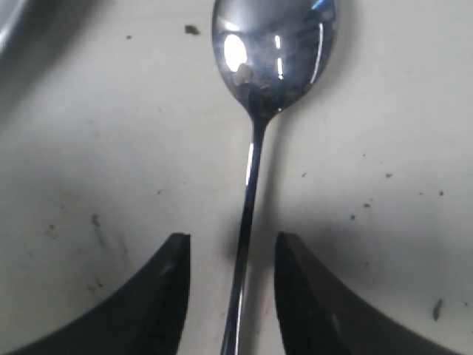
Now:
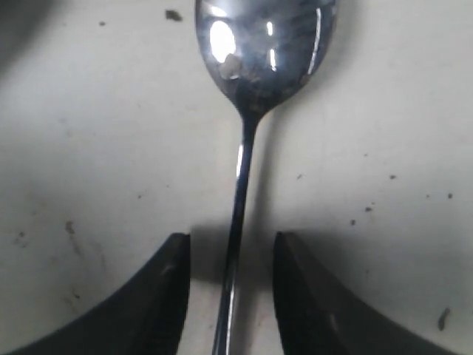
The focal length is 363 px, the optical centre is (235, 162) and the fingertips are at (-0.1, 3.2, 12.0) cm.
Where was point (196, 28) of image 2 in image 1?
[212, 41]
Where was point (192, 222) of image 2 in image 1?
[206, 217]
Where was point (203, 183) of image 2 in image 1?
[216, 179]
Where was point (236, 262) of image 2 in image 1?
[246, 251]
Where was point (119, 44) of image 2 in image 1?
[143, 55]
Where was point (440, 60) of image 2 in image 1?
[430, 69]
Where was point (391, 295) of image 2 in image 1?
[388, 287]
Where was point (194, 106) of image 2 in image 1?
[209, 109]
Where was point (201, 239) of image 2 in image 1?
[214, 230]
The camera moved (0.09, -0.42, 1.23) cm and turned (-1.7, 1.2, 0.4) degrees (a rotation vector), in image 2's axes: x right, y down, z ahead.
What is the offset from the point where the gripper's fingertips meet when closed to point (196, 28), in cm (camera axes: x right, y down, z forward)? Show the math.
In image 1: (212, 41)
Lens distortion: small
Corrected for the turn = (212, 41) rotated by (1.7, -1.2, -0.4) degrees = (203, 29)
Disparity in x = 203 - 196 = 7 px, too small to triangulate
Estimated depth: about 10.2 cm
Right of the camera = (x - centre x) * depth / focal length = (196 - 235) * 10.2 / 363 = -1.1 cm
Down from the camera = (y - centre y) * depth / focal length = (28 - 162) * 10.2 / 363 = -3.8 cm
Offset = (right, down, depth) - fingertips = (-1.1, -3.8, 10.2) - (-0.1, 3.2, 12.0) = (-1.0, -7.0, -1.8) cm
Would the fingertips close on that exact spot? no
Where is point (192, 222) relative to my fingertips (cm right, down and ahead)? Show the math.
In image 1: (206, 217)
Lens distortion: small
Corrected for the turn = (206, 217) rotated by (1.7, -1.2, -0.4) degrees = (199, 206)
Disparity in y = 206 - 222 = -16 px
Pixels from centre = 206 - 162 = 44 px
Depth = (focal length * move down - pixels from centre * move ahead) / disparity = (363 * (-0.42) - 44 * 1.23) / (-16) = (-152.46 - 54.12) / (-16) = -206.58 / (-16) = 12.9 cm
Right of the camera = (x - centre x) * depth / focal length = (192 - 235) * 12.9 / 363 = -1.5 cm
Down from the camera = (y - centre y) * depth / focal length = (222 - 162) * 12.9 / 363 = 2.1 cm
Offset = (right, down, depth) - fingertips = (-1.5, 2.1, 12.9) - (-0.1, 3.2, 12.0) = (-1.4, -1.1, 0.9) cm
Would the fingertips close on that exact spot? maybe
